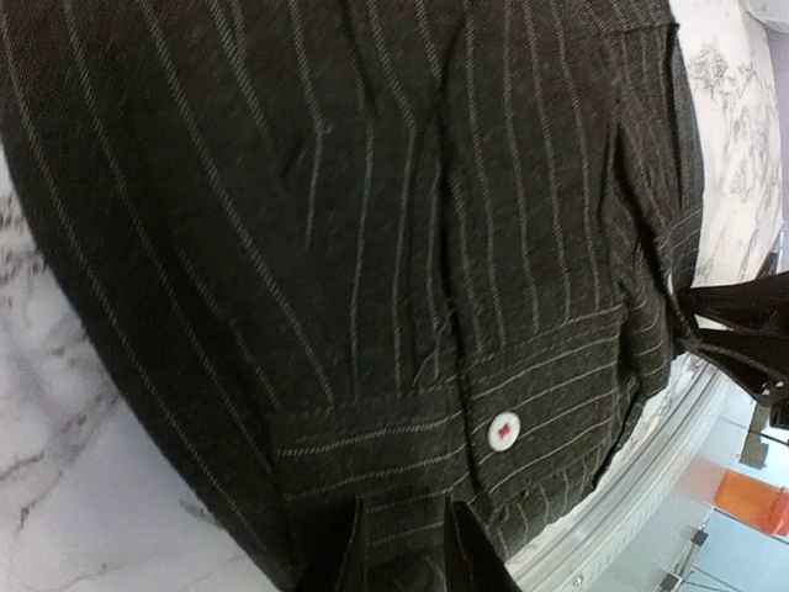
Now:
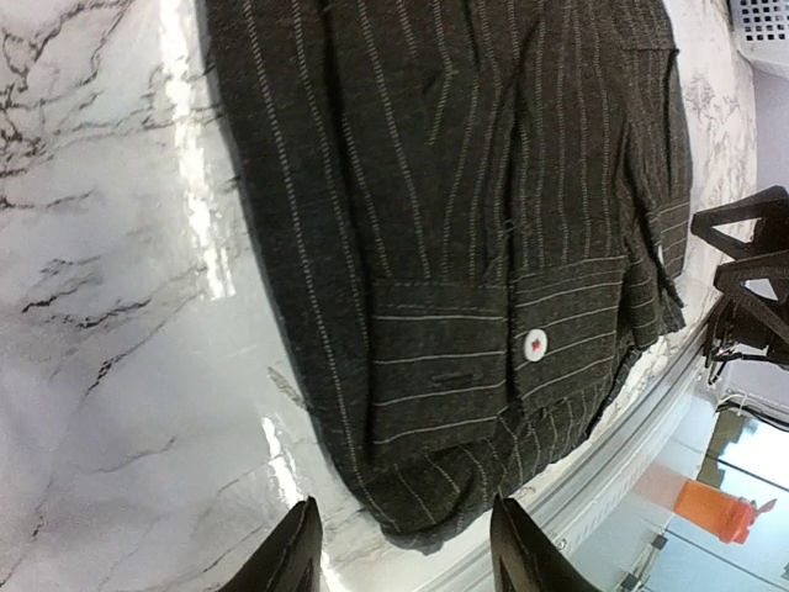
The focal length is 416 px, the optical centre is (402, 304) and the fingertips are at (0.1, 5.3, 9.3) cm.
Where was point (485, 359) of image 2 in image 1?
[427, 468]
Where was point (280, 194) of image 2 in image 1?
[118, 349]
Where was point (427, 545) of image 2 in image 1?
out of view
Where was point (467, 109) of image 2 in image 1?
[358, 175]
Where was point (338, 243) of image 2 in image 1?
[206, 385]
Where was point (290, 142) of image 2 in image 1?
[113, 288]
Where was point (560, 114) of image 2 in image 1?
[511, 143]
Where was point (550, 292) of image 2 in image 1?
[518, 371]
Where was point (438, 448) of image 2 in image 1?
[383, 561]
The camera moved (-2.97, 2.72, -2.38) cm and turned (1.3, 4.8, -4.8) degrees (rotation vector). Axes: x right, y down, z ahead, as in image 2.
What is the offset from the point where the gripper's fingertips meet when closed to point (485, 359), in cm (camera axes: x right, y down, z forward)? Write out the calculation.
Match in image 1: (427, 468)
Lens distortion: small
Corrected for the turn = (427, 468) rotated by (-1.3, -4.8, 4.8) degrees = (378, 479)
Shift in y = 479 - 359 = 120 px
Pixels from centre = 479 - 304 = 175 px
Depth = (focal length * move down - pixels from centre * move ahead) / shift = (416 * 2.72 - 175 * (-2.38)) / 120 = (1131.52 - (-416.5)) / 120 = 1548.02 / 120 = 12.9 cm
Right of the camera = (x - centre x) * depth / focal length = (485 - 402) * 12.9 / 416 = 2.6 cm
Down from the camera = (y - centre y) * depth / focal length = (359 - 304) * 12.9 / 416 = 1.7 cm
From the fingertips = (right, down, depth) - fingertips = (2.6, 1.7, 12.9) - (0.1, 5.3, 9.3) = (2.5, -3.6, 3.6) cm
Is that point where the fingertips would close? no
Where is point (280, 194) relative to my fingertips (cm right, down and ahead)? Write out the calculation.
Match in image 1: (118, 349)
Lens distortion: too large to triangulate
Depth by eye: about 8.0 cm
Right of the camera: about -2.5 cm
Down from the camera: about -2.2 cm
From the fingertips = (right, down, depth) - fingertips = (-2.5, -2.2, 8.0) - (0.1, 5.3, 9.3) = (-2.6, -7.5, -1.3) cm
Is that point where the fingertips would close? no
